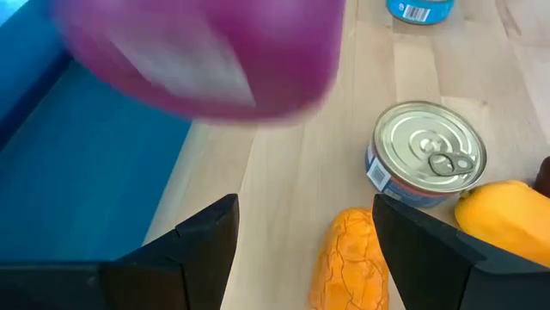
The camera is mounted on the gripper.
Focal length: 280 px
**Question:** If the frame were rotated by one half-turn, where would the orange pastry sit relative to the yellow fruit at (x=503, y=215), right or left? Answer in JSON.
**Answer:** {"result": "right"}

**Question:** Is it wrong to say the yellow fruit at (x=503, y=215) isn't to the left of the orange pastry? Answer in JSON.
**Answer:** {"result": "no"}

